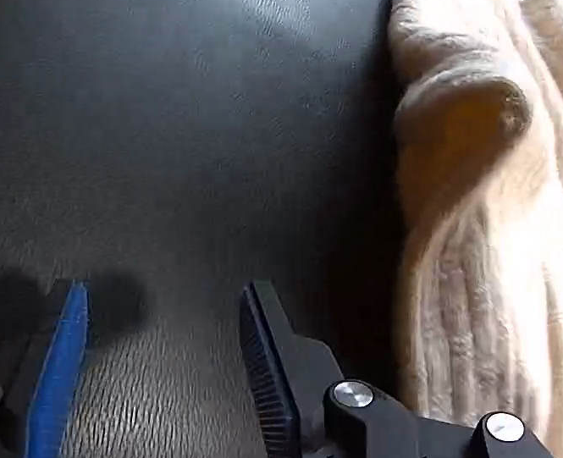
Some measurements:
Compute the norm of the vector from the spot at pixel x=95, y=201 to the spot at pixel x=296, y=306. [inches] 3.1 in
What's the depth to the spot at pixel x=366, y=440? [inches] 3.1 in
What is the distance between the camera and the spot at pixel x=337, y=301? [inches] 7.6 in
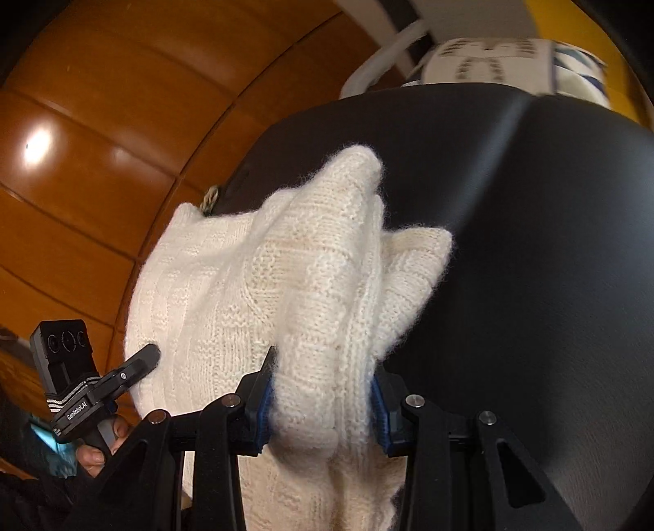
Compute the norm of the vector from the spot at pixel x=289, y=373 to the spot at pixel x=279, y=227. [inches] 2.5 in
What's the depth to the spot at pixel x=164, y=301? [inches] 7.2 in
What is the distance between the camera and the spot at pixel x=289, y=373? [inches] 3.5 in
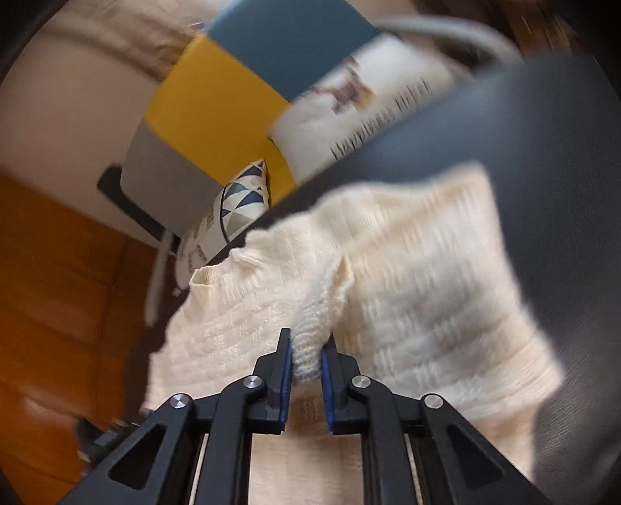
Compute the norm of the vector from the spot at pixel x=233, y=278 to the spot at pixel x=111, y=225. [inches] 57.3 in
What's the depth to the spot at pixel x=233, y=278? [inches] 9.7 in
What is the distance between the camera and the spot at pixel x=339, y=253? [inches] 6.5 in
